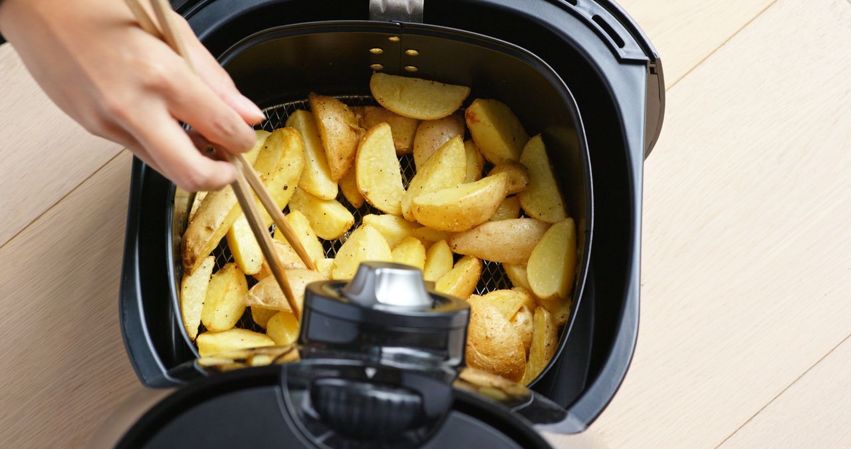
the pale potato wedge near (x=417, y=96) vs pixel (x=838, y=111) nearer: The pale potato wedge near (x=417, y=96).
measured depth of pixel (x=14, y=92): 61 cm.
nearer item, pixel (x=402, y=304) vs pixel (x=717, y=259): Pixel (x=402, y=304).
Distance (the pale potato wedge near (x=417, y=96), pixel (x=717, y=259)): 26 cm.
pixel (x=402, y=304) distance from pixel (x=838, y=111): 46 cm.
